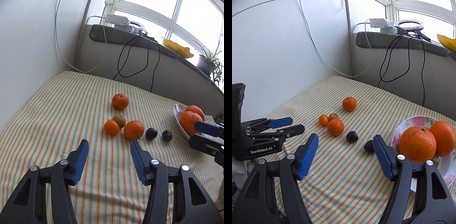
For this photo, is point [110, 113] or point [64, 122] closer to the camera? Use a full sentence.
Between point [110, 113] and point [64, 122], the one more in the foreground is point [64, 122].

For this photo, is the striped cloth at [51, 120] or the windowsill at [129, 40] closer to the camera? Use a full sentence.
Between the striped cloth at [51, 120] and the windowsill at [129, 40], the one more in the foreground is the striped cloth.

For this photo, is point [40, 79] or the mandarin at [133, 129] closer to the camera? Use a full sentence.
Between point [40, 79] and the mandarin at [133, 129], the one more in the foreground is the mandarin at [133, 129].

